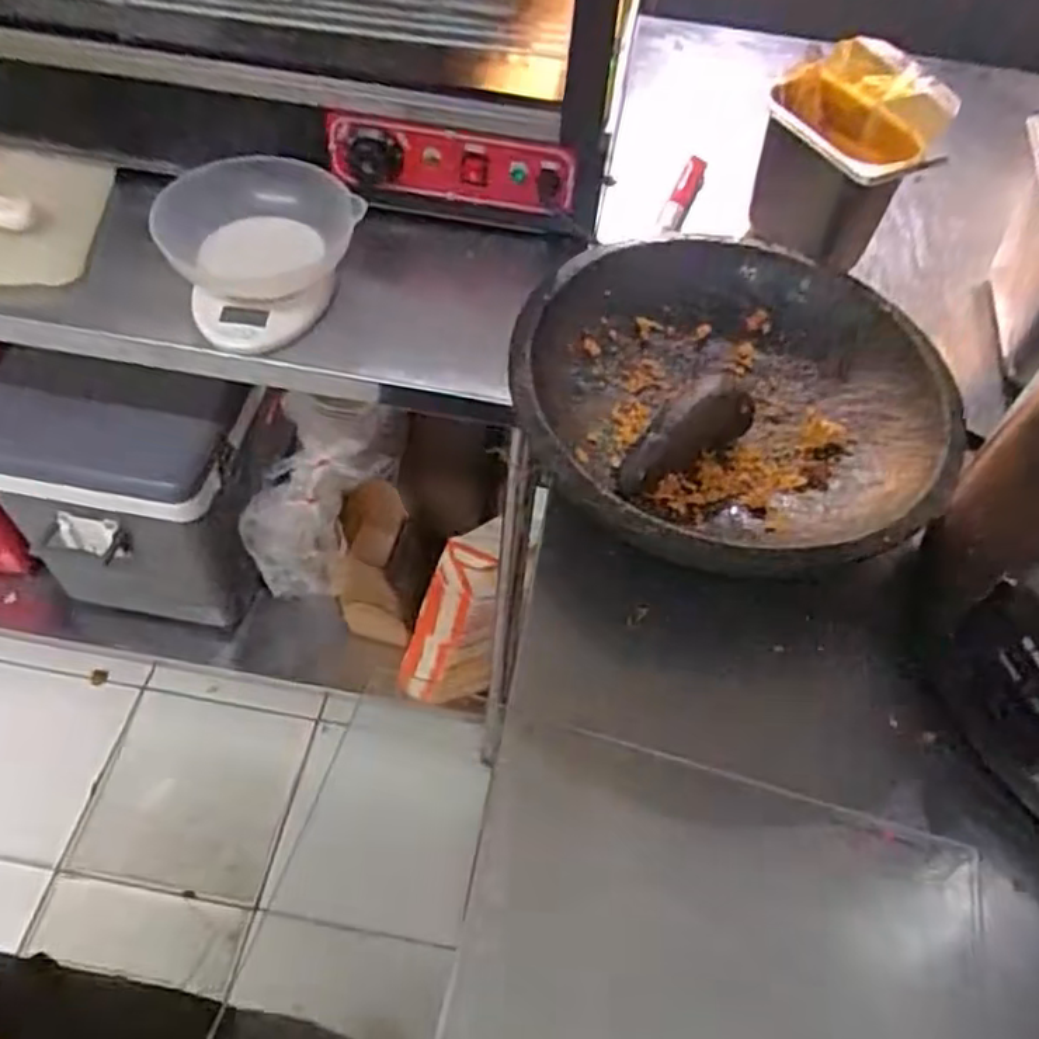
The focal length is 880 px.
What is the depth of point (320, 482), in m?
1.105
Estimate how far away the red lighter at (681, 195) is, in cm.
95.7
